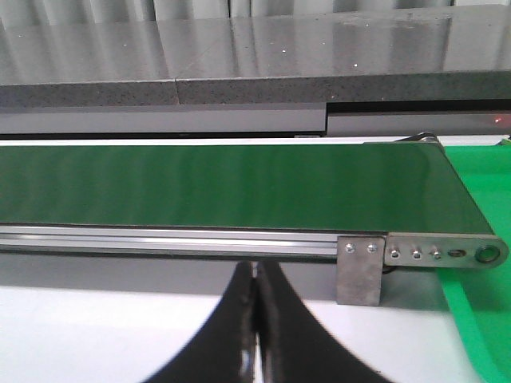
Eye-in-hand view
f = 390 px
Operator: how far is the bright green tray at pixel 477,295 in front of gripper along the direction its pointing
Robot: 6.4 in
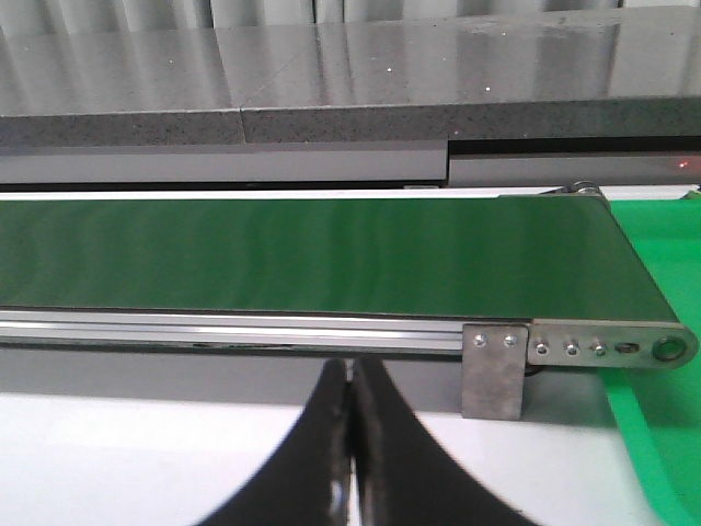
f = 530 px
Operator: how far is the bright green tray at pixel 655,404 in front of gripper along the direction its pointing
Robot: 6.4 in
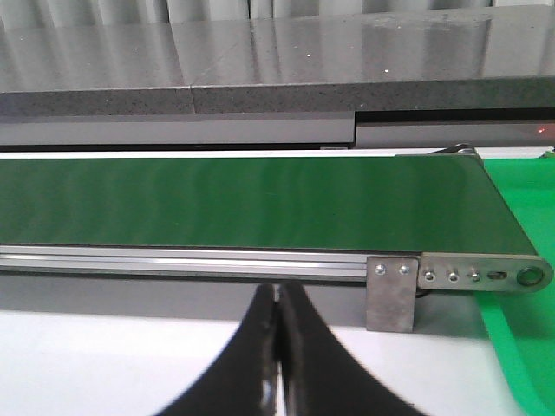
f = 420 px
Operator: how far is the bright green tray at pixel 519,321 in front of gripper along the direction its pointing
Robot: 6.4 in
